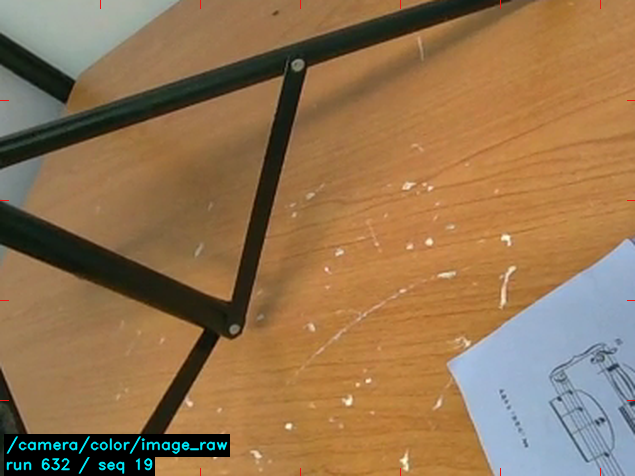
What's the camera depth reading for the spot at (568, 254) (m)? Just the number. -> 0.285
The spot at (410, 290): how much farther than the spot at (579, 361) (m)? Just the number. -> 0.086
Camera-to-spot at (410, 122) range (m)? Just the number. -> 0.397
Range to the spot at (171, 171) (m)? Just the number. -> 0.593
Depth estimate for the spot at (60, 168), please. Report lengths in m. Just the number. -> 0.818
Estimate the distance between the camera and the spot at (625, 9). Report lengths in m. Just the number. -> 0.320
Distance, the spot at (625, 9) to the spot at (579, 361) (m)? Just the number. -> 0.182
